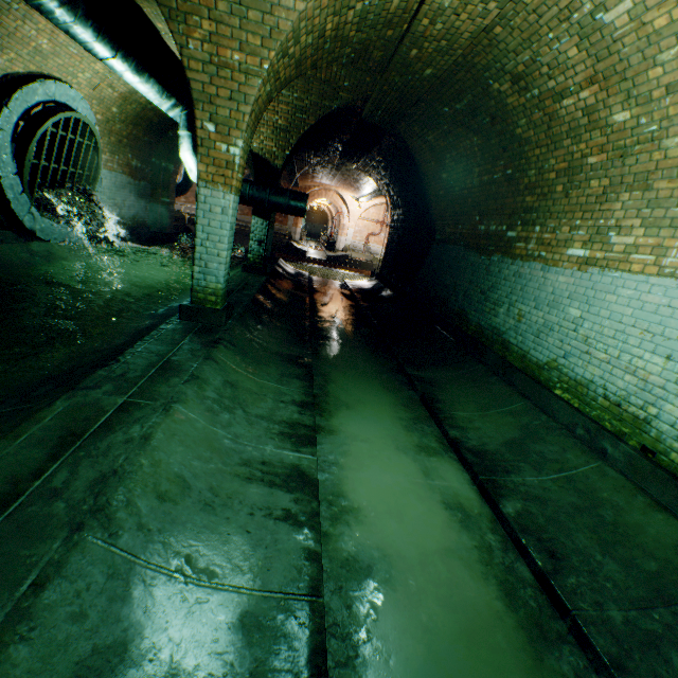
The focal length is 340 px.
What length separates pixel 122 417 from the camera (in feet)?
8.37

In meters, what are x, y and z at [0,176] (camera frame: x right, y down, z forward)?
(-6.35, -3.05, 6.36)

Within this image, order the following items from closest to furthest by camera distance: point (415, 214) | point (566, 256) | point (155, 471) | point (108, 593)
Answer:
point (108, 593)
point (155, 471)
point (566, 256)
point (415, 214)

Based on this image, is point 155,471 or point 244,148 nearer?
point 155,471

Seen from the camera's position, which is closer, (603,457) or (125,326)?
(603,457)

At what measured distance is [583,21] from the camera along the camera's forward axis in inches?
135

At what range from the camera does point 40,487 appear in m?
1.86

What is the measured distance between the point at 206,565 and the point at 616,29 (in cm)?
563

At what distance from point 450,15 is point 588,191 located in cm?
270

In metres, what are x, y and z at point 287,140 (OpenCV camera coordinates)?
(-1.25, -4.84, 8.27)

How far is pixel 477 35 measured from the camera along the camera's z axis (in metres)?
4.21

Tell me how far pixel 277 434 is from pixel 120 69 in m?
6.83

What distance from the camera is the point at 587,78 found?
12.5ft

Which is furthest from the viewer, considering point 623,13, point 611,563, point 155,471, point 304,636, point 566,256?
point 566,256

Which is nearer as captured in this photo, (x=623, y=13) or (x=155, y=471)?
(x=155, y=471)

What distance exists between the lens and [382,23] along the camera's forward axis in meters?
4.43

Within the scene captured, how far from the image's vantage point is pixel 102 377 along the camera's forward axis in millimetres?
3008

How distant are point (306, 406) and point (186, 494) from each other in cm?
186

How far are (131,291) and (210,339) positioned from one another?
4.08 metres

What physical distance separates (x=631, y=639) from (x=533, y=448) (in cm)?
192

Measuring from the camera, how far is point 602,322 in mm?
3977

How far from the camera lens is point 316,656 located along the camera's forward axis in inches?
66.7

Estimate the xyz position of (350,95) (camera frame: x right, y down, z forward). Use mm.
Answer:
(232, -5074, 7074)
